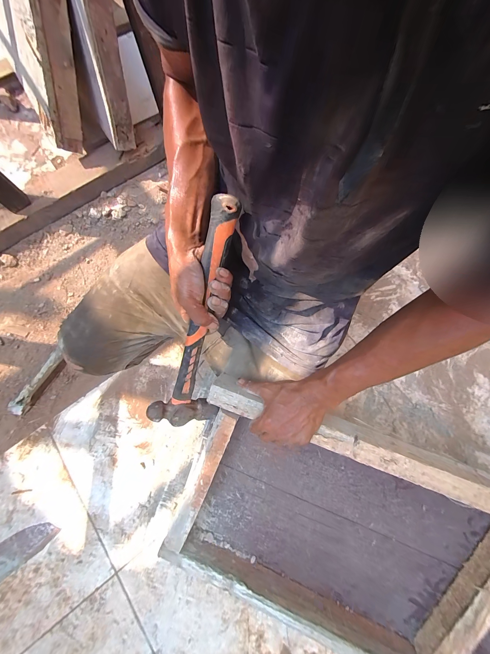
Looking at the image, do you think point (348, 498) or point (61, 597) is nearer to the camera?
point (348, 498)

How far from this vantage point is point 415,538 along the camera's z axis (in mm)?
439

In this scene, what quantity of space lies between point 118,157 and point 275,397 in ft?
3.146

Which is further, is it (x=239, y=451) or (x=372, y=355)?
(x=239, y=451)

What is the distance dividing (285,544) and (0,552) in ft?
2.096

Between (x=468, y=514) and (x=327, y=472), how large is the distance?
0.782ft

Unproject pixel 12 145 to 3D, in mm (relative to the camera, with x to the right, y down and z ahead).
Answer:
(-940, -730, 974)

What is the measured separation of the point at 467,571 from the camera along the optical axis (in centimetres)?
41.7

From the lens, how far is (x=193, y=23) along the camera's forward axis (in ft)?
0.531

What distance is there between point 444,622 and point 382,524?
0.181 m

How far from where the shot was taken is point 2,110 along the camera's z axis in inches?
40.18

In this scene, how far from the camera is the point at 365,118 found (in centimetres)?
14.4

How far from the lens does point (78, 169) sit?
0.825 metres

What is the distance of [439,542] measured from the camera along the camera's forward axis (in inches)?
17.09

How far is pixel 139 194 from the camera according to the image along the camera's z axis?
2.845 ft

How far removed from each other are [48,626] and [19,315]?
74.8cm

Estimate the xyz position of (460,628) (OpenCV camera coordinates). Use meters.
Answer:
(0.361, 0.504, 0.403)

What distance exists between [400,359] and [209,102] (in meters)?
0.324

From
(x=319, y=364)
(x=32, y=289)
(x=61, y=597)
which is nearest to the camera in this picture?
(x=319, y=364)

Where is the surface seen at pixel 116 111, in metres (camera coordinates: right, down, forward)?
(-0.376, -0.629, 0.703)

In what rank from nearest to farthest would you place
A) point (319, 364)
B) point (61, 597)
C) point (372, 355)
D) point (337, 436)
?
point (372, 355), point (337, 436), point (319, 364), point (61, 597)

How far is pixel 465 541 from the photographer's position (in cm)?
42.5
